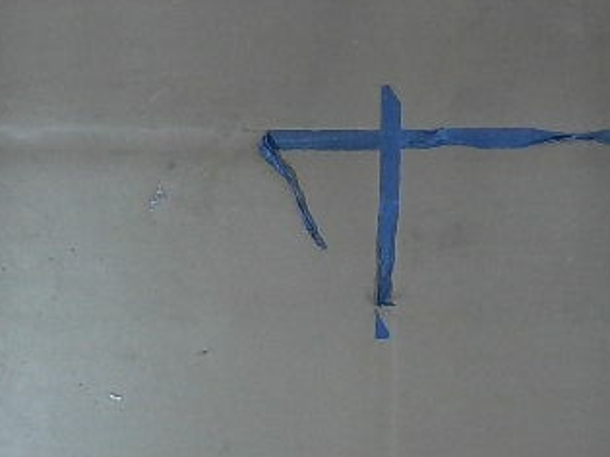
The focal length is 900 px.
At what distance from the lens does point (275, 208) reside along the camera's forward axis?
1.504 ft

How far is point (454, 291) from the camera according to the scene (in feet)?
1.521

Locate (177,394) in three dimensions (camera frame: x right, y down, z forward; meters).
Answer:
(-0.067, 0.087, 0.466)

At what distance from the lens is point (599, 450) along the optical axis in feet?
1.546

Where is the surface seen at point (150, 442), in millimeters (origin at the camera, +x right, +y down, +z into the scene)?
(-82, 114, 468)

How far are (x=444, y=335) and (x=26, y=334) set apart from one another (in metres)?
0.218

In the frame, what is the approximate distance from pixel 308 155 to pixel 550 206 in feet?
0.410

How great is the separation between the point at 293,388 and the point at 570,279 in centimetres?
15.2

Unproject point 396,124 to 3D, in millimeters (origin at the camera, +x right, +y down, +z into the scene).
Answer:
(45, -52, 456)

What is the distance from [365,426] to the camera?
1.538ft

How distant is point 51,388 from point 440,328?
207 millimetres

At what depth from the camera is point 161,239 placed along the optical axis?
459 mm

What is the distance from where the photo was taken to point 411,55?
0.453m

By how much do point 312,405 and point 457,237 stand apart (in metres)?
0.115

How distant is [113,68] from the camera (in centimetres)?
45.2

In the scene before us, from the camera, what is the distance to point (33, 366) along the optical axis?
46.4 centimetres

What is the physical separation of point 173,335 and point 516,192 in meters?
0.190

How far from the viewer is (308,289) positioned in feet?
1.517
